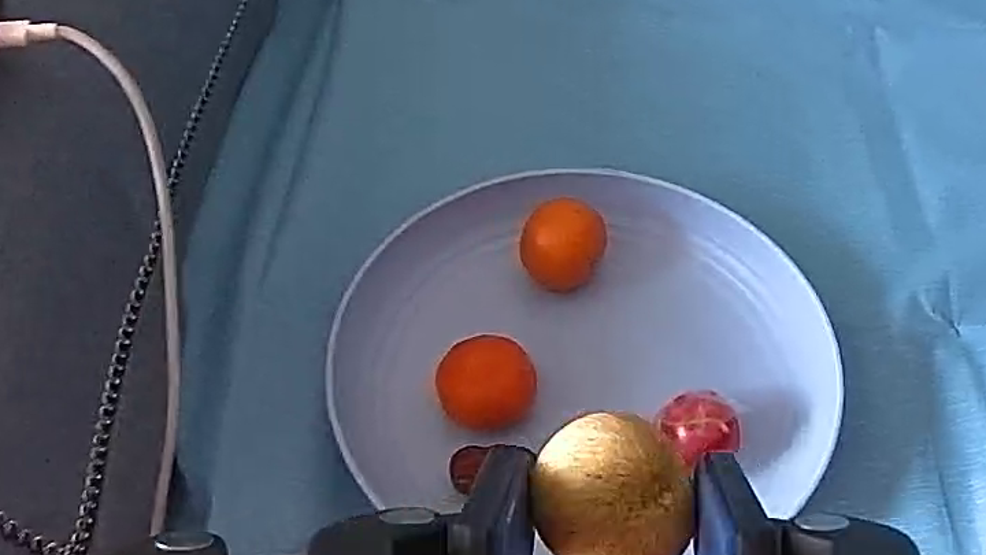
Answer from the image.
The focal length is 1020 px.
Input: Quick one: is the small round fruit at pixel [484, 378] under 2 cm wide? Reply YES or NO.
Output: NO.
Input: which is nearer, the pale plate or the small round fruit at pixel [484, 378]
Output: The small round fruit.
